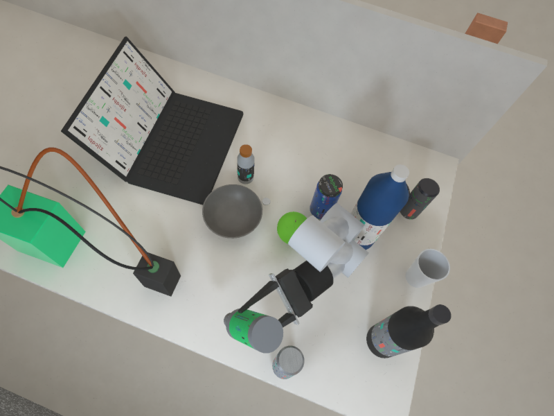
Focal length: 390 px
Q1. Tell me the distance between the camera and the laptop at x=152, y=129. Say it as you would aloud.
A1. one hundred nine centimetres

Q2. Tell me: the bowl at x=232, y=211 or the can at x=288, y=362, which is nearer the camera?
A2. the can

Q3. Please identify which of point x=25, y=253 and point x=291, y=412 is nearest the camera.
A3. point x=25, y=253

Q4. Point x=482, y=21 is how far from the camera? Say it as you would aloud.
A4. two hundred seven centimetres

